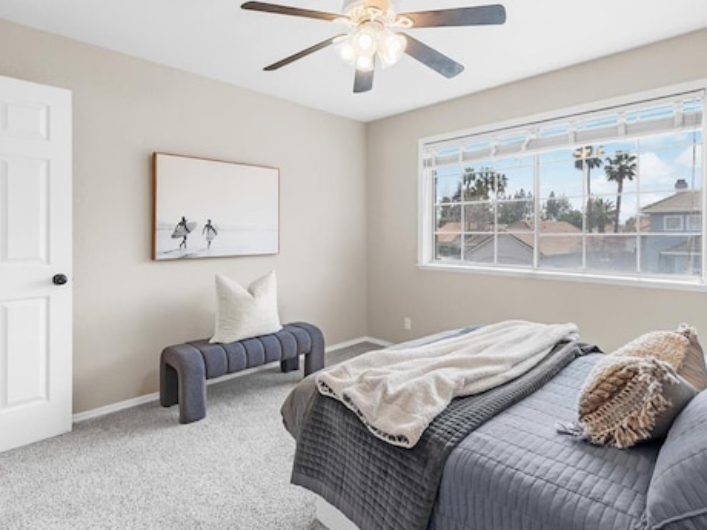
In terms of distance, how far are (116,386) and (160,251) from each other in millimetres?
999

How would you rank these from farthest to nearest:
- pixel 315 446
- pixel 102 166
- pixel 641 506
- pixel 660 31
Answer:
pixel 102 166
pixel 660 31
pixel 315 446
pixel 641 506

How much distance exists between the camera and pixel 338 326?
4.56 meters

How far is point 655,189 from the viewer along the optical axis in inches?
112

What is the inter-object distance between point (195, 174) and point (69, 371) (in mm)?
1593

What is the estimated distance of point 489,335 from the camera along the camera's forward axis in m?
2.27

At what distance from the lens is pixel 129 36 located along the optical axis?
2715 mm

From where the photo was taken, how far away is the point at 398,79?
3.35 metres

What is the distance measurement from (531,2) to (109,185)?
9.61 ft

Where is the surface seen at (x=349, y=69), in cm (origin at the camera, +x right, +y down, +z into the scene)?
(-2, -152, 318)

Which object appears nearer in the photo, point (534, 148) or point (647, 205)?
point (647, 205)

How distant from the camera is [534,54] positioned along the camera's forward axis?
112 inches

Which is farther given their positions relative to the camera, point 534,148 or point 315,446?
point 534,148

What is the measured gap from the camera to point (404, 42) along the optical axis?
197cm

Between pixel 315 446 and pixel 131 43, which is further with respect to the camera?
pixel 131 43

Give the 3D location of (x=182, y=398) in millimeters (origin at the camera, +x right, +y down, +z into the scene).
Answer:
(-1117, 867, 2878)

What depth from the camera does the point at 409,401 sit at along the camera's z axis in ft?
5.12

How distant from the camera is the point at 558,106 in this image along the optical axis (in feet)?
10.4

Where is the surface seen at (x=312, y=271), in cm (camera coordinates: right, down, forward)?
(-40, 5, 428)

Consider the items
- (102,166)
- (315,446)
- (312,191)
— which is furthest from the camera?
(312,191)

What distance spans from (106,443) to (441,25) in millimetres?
2956

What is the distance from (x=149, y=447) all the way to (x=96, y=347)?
88cm

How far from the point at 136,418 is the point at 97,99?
2.19 metres
